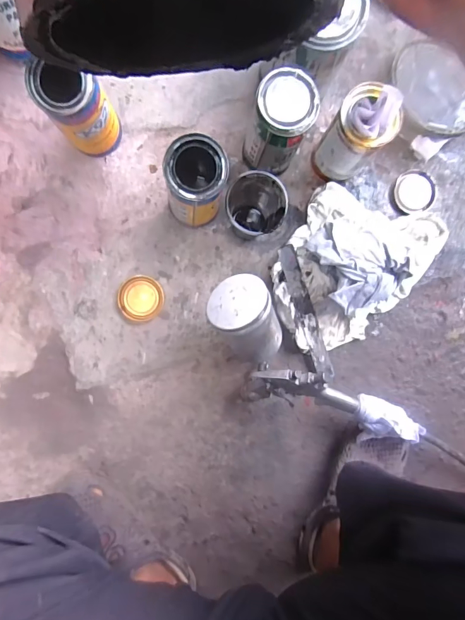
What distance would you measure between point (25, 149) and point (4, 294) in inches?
8.26

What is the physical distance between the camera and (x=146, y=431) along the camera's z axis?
22.02 inches

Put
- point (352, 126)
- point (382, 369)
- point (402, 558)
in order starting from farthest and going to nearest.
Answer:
point (382, 369)
point (352, 126)
point (402, 558)

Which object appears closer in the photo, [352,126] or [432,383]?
[352,126]

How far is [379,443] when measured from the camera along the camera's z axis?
0.559 meters

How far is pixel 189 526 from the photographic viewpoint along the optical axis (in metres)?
0.571

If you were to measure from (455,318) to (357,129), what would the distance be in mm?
334

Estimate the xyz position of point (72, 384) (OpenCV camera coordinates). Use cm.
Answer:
(-23.7, 11.1, 54.7)

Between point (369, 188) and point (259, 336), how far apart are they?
306mm

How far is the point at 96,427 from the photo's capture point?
55.1cm

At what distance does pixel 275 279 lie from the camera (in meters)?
0.553

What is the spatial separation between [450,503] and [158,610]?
27.3cm

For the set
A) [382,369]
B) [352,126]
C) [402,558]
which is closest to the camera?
[402,558]

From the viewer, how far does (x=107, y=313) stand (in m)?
0.552

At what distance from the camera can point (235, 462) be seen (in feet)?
1.890

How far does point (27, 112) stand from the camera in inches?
21.71

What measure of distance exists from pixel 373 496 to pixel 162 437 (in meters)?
0.314

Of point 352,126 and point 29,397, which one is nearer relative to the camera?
point 352,126

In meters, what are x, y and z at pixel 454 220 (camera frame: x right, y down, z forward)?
(0.342, -0.135, 0.602)

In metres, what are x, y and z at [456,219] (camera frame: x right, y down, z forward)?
(0.345, -0.136, 0.603)

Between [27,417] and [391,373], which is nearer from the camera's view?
[27,417]

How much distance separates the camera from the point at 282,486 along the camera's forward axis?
1.920 feet

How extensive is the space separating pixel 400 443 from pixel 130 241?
1.643ft
